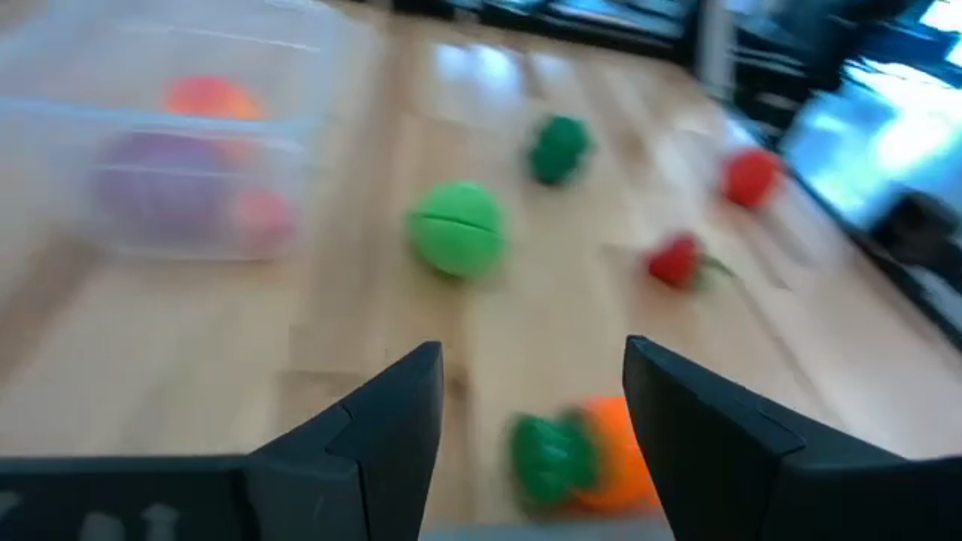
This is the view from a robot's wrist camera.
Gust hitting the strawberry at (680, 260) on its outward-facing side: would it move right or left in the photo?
left
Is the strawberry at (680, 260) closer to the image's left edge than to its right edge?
no
